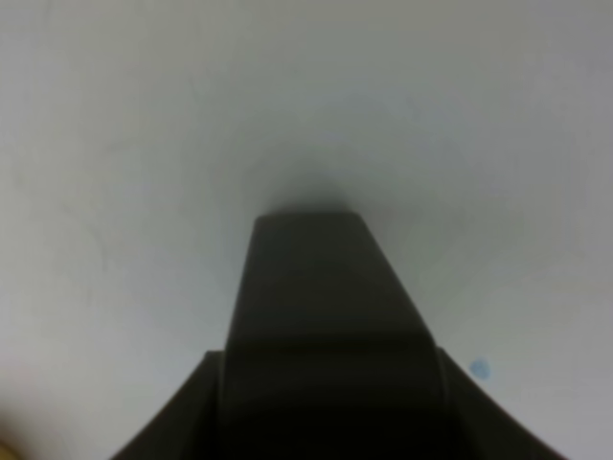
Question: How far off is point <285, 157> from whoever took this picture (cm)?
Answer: 18.6 cm.

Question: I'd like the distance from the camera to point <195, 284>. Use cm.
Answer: 19.2 cm.

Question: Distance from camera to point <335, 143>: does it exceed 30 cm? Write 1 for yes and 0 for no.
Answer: 0

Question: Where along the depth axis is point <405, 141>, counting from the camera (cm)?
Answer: 19.1 cm.

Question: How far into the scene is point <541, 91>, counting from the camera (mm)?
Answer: 193 mm.

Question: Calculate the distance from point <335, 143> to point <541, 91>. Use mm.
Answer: 71 mm.

